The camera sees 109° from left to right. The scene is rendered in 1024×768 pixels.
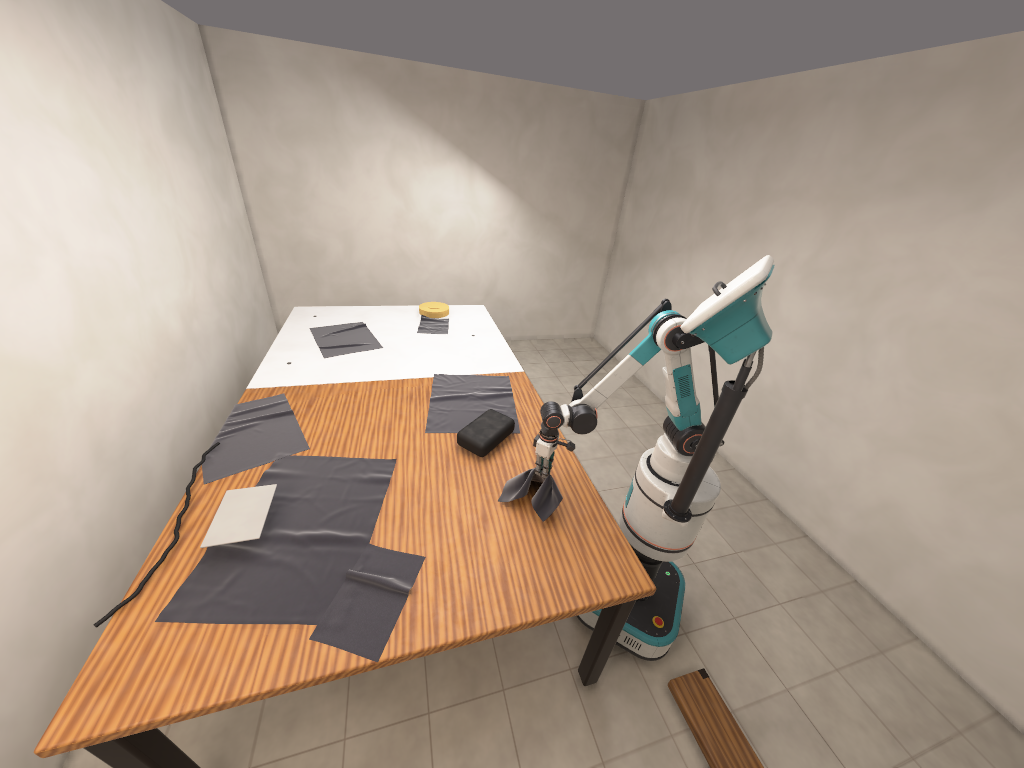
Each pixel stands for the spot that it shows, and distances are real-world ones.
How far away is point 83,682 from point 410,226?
3441 millimetres

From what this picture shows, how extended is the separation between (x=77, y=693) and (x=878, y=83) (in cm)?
370.9

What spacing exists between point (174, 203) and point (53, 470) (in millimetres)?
1589

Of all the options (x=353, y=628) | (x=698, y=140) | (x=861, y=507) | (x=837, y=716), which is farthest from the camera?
(x=698, y=140)

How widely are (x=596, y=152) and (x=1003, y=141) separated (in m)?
2.748

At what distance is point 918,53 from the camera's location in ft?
5.577

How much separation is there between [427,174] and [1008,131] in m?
3.424

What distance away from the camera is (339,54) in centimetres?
277.1

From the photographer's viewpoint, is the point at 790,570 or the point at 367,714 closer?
the point at 367,714

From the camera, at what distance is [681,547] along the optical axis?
1402 millimetres

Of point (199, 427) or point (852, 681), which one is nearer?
point (852, 681)

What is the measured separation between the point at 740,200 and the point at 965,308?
144.3cm

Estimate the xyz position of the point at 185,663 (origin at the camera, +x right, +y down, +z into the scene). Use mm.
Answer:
(-792, 678, 895)

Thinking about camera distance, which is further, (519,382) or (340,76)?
(340,76)

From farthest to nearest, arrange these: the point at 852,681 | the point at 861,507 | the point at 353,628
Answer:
the point at 861,507, the point at 852,681, the point at 353,628

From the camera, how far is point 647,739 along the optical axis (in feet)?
4.655

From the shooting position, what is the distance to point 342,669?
0.913 m

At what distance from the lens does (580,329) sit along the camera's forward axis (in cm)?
464.4

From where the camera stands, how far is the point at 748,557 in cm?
215.3

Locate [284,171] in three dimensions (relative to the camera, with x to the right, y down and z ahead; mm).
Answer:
(-1874, -1750, 3040)

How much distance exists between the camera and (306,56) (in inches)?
107.45

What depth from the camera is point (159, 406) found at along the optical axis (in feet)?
6.037

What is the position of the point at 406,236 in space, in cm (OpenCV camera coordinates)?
(-101.3, -141.6, 354.4)
